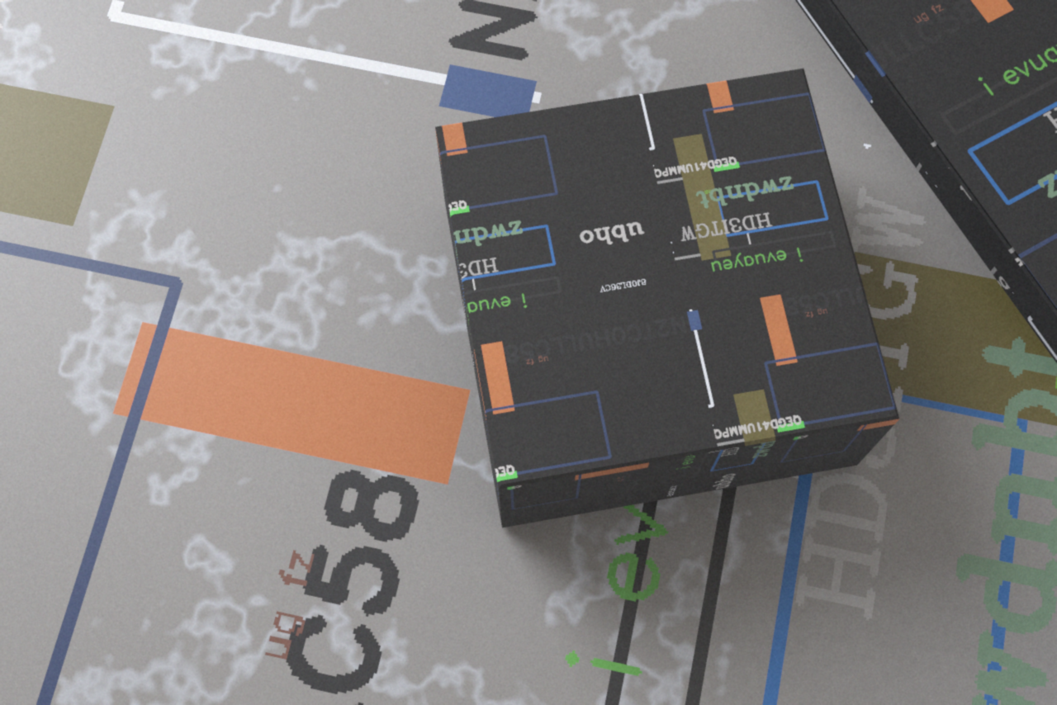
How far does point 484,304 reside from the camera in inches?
13.93

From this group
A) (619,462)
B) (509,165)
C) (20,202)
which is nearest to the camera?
(619,462)

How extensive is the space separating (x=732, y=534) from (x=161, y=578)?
155mm

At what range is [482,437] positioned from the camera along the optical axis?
0.393 metres

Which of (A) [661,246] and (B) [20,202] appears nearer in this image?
(A) [661,246]

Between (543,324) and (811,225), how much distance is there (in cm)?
7.4

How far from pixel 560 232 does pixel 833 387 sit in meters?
0.079

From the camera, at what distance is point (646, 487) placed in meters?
0.368

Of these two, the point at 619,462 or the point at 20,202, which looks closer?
the point at 619,462

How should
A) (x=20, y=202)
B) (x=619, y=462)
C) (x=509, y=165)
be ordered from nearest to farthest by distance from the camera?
(x=619, y=462) < (x=509, y=165) < (x=20, y=202)

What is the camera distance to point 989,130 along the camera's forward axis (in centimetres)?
40.5

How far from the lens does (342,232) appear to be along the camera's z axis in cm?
41.3

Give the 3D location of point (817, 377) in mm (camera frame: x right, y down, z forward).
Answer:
(71, 6, 348)

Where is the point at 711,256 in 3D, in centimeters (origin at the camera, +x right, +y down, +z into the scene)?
(4.7, -2.4, 35.8)

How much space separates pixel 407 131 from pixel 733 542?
155mm

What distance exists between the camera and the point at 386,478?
0.389 metres

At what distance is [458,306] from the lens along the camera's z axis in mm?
405

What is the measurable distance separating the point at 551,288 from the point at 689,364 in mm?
40

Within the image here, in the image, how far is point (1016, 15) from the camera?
417mm

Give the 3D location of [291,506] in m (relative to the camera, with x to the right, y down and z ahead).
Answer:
(-0.065, 0.042, 0.387)

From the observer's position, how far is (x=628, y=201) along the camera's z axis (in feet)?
1.191

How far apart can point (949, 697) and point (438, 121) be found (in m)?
0.218
